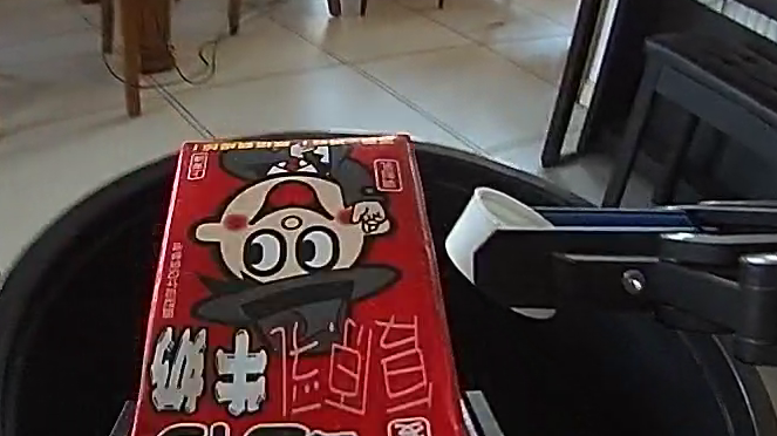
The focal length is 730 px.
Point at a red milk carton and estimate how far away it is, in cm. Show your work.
Location: (302, 355)
Opposite edges: (139, 375), (453, 364)
Apparent size = √((453 − 139)² + (375 − 364)²) = 314 px
Physical size ≈ 4.7 cm
Depth = focal length × physical size / apparent size = 730 × 4.7 / 314 = 10.9 cm
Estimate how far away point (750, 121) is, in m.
1.120
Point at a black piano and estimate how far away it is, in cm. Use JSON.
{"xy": [729, 18], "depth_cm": 145.1}
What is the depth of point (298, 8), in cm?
266.4
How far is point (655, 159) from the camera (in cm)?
156.8
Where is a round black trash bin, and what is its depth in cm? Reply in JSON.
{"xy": [42, 325], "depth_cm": 20.9}
